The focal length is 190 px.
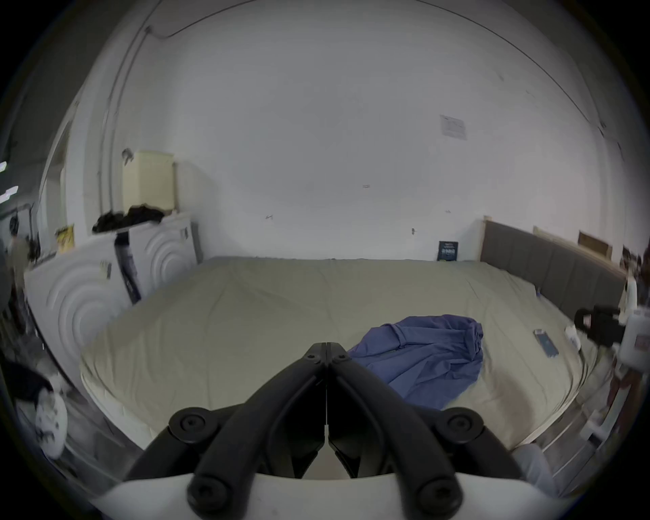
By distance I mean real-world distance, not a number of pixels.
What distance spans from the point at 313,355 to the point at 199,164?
1.619 m

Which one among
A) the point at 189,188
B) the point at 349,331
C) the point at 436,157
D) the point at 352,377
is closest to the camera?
the point at 352,377

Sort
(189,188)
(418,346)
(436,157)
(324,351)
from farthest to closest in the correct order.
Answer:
(189,188) > (436,157) > (418,346) > (324,351)

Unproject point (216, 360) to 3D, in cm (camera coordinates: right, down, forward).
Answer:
(-29.0, 26.4, 41.5)

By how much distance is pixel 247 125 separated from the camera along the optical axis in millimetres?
1048

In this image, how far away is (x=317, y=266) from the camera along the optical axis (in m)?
1.085

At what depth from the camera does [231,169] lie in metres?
1.156

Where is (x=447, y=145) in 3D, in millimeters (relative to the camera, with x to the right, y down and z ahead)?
(854, -810, 1010)

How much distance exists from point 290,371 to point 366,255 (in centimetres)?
126.4

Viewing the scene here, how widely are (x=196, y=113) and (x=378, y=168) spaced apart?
1481 millimetres

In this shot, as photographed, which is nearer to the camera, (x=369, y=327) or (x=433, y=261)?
(x=369, y=327)

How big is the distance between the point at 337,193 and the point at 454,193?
850 mm

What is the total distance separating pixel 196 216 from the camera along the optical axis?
50.35 inches

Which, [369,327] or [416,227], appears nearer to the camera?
[369,327]

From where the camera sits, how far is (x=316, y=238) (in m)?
1.284

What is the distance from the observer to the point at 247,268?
1.036m

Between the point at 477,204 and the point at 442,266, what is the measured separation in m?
0.622

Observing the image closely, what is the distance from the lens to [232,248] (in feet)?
4.409

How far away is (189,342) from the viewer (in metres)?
0.457

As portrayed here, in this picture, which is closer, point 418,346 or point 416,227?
point 418,346

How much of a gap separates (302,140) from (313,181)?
0.291 metres

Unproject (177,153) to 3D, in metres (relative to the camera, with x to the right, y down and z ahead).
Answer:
(-1.206, -0.883, 1.104)

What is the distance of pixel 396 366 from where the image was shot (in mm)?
402
